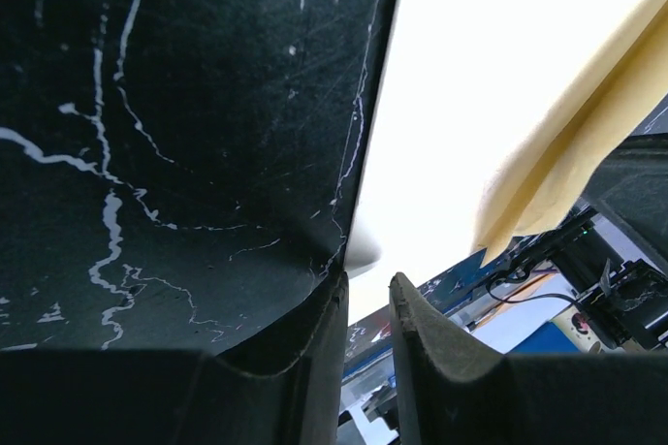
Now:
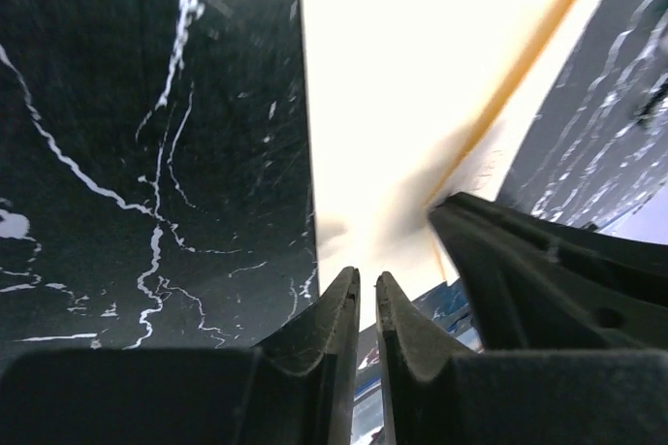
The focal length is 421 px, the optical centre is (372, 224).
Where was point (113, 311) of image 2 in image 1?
[57, 314]
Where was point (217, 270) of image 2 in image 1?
[212, 253]
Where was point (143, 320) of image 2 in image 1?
[108, 321]
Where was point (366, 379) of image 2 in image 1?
[377, 349]
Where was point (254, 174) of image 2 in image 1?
[269, 110]
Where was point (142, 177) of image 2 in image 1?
[67, 106]
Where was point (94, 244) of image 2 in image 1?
out of view
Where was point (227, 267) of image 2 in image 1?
[226, 247]
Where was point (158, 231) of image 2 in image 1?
[113, 200]
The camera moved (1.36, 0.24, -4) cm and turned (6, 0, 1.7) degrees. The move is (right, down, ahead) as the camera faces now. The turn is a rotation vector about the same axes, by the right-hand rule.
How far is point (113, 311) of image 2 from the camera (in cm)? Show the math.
Same point in image 1: (57, 314)
Lens distortion: small
With the camera's turn undone = (57, 314) rotated by (-6, 0, -1.7) degrees = (51, 371)
Shift in x = 51 - 113 = -62 px
Pixels from centre = 51 - 372 = -321 px
Depth = (focal length · move right - pixels from centre · move ahead) / shift = (421 · 1.36 - (-321) · (-4)) / (-62) = (572.56 - 1284) / (-62) = -711.44 / (-62) = 11.5 cm
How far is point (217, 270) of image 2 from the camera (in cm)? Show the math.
Same point in image 1: (212, 253)
Lens distortion: small
With the camera's turn undone = (212, 253) rotated by (-6, 0, -1.7) degrees = (211, 303)
Shift in y = 303 - 270 = 33 px
Pixels from centre = 303 - 224 = 79 px
Depth = (focal length · move down - pixels from centre · move ahead) / shift = (421 · 0.24 - 79 · (-4)) / 33 = (101.04 - (-316)) / 33 = 417.04 / 33 = 12.6 cm
